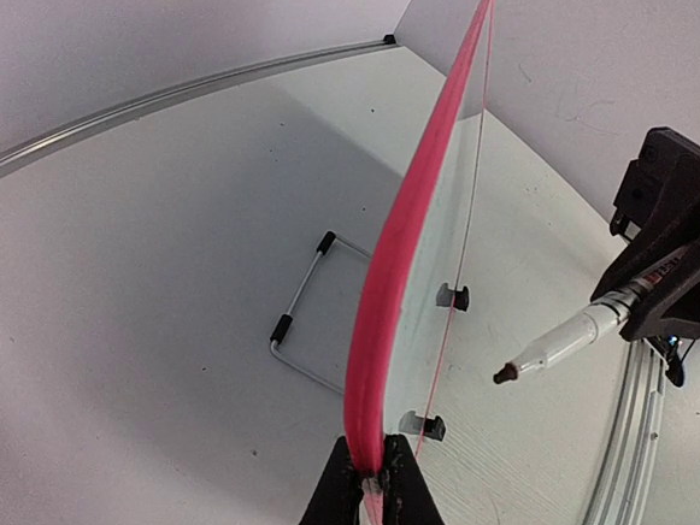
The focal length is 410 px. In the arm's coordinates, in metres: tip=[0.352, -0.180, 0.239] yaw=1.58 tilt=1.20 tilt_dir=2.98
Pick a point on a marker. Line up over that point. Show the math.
Marker: at (609, 311)
Going straight down, the gripper lands at: (255, 500)
Gap right in the image ≈ 0.054 m
Gap up in the image ≈ 0.029 m
Image right, in the arm's axes = (cos(yaw), sin(yaw)) = (cos(1.58), sin(1.58)) = (-0.009, 1.000)
Image up, in the arm's axes = (-sin(yaw), cos(yaw)) = (-1.000, -0.009)
Move = gap right × image right + gap up × image up = 0.054 × (-0.009, 1.000) + 0.029 × (-1.000, -0.009) = (-0.029, 0.054) m
Goal = tip + move = (0.352, -0.180) + (-0.029, 0.054) = (0.323, -0.126) m
Length of the move = √((-0.029)² + 0.054²) = 0.061 m
Lined up before the move (within 0.02 m)? 0.061 ≥ 0.02, so no
